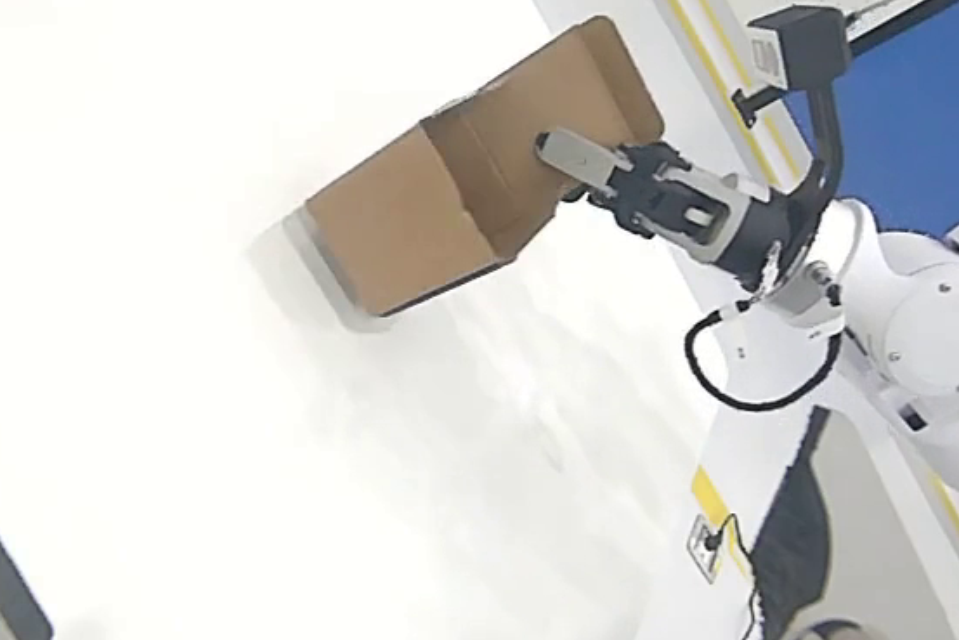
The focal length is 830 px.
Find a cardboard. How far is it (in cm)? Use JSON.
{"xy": [456, 193], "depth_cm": 42.2}
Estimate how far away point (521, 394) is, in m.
0.601
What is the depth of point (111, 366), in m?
0.375
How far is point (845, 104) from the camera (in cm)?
289.7
